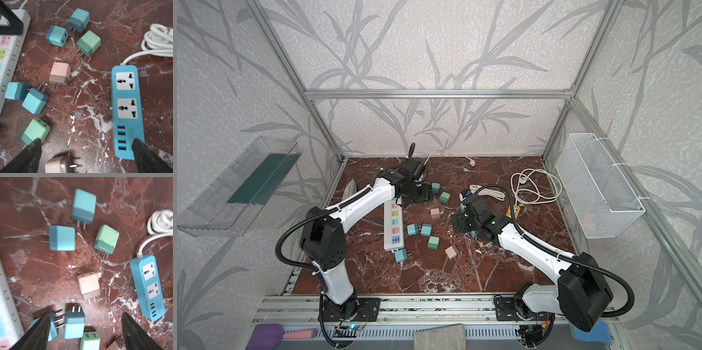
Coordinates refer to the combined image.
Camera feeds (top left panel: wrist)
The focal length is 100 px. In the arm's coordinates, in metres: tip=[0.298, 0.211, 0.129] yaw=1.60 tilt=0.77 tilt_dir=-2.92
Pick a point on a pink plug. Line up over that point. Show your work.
Pink plug: pixel (58, 164)
Spot straight below the gripper: (96, 129)
Gap right in the picture: about -0.070 m
Gap up in the picture: about -0.057 m
Picture right, in the arm's axes = (cos(yaw), sin(yaw)) = (cos(1.60), sin(1.60)) = (-0.029, 1.000)
Picture up, in the arm's axes = (-sin(yaw), cos(yaw)) = (-1.000, -0.029)
Move = gap right * picture right + gap up * picture up = -0.070 * (-0.029, 1.000) + (-0.057) * (-1.000, -0.029) = (0.059, -0.068) m
New position = tip + move = (0.298, 0.211) + (0.059, -0.068) = (0.357, 0.143) m
Distance to move = sqrt(0.059^2 + (-0.068)^2) = 0.090 m
Lined up to begin with (within 0.02 m)? 0.090 >= 0.02, so no
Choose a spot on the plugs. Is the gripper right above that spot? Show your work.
Plugs: pixel (35, 100)
Spot straight below the gripper: (96, 129)
Gap right in the picture: about -0.133 m
Gap up in the picture: about 0.056 m
Picture right, in the arm's axes = (cos(yaw), sin(yaw)) = (cos(1.60), sin(1.60)) = (-0.029, 1.000)
Picture up, in the arm's axes = (-sin(yaw), cos(yaw)) = (-1.000, -0.029)
Move = gap right * picture right + gap up * picture up = -0.133 * (-0.029, 1.000) + 0.056 * (-1.000, -0.029) = (-0.052, -0.135) m
New position = tip + move = (0.298, 0.211) + (-0.052, -0.135) = (0.246, 0.076) m
Distance to move = sqrt((-0.052)^2 + (-0.135)^2) = 0.145 m
Lined up (within 0.02 m)? 0.145 >= 0.02, so no
